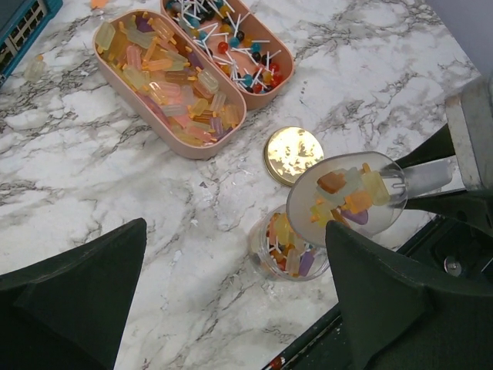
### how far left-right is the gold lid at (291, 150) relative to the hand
Right 6.3 cm

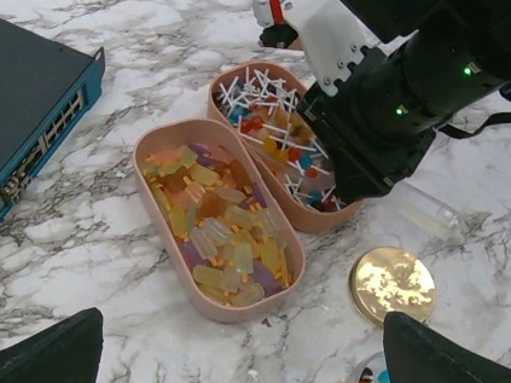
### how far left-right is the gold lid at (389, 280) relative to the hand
Right 12.6 cm

